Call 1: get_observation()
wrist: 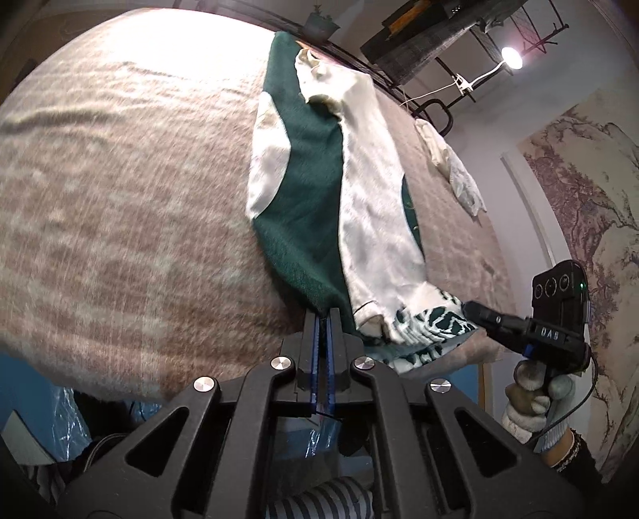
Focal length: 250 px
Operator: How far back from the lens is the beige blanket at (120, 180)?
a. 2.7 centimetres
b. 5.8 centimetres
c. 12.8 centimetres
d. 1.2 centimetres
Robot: c
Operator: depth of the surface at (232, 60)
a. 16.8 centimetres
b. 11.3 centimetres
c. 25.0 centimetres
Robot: c
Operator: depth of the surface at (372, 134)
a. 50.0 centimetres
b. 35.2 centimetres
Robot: b
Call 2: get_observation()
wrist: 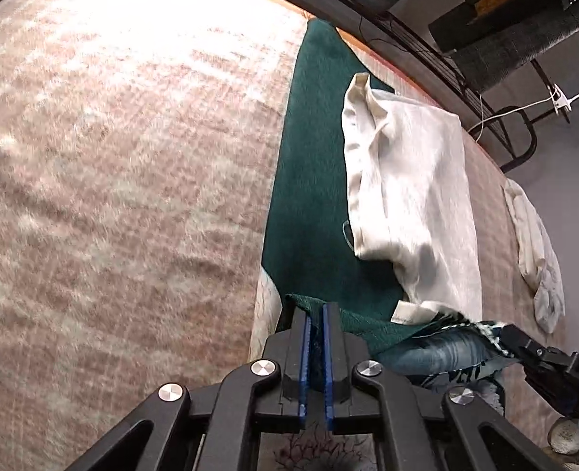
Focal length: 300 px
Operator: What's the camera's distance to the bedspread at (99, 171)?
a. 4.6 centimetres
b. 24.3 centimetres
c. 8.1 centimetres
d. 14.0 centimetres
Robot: d
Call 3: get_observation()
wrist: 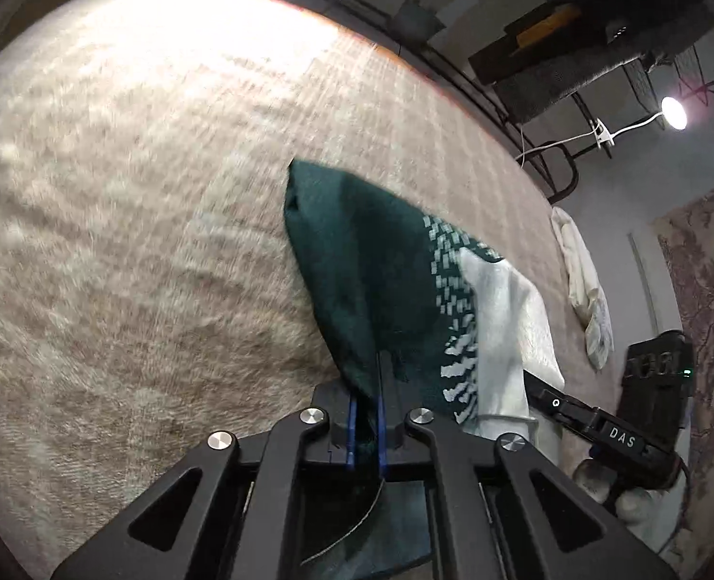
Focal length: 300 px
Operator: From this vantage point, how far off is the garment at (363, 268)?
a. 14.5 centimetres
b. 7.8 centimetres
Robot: a
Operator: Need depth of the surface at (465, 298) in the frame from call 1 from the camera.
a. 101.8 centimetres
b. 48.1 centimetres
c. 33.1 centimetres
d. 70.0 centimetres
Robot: c
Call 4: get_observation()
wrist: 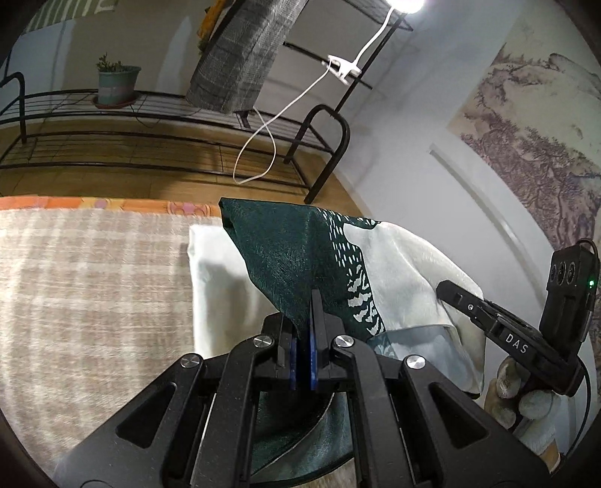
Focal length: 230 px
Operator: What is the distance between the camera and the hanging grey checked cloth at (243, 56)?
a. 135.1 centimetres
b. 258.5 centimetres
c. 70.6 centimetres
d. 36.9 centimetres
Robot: d
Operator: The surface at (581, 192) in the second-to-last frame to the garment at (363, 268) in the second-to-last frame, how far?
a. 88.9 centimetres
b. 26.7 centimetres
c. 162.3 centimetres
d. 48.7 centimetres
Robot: c
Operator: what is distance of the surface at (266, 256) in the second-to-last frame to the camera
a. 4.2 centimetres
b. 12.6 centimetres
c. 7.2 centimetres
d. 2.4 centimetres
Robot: b
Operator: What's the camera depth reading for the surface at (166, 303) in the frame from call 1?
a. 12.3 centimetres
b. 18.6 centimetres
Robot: a
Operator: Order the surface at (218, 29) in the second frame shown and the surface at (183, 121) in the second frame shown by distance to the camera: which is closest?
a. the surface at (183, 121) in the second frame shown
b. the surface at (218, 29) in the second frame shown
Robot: a
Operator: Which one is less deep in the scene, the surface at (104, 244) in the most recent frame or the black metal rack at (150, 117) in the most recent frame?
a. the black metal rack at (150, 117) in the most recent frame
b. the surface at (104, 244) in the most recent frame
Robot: b
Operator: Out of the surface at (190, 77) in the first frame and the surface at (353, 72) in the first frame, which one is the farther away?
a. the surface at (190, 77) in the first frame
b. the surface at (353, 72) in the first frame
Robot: b
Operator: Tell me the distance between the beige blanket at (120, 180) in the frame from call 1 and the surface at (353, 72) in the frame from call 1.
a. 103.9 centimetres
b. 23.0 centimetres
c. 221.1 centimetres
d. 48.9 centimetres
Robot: d
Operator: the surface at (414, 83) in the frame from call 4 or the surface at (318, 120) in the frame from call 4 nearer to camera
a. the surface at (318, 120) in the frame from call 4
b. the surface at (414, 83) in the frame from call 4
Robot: b
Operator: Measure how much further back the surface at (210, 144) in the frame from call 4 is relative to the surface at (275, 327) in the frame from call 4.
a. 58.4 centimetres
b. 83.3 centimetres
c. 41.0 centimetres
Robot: b
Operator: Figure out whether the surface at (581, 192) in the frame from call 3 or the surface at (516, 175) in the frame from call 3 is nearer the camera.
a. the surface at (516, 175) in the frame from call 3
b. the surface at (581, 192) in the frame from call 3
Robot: a
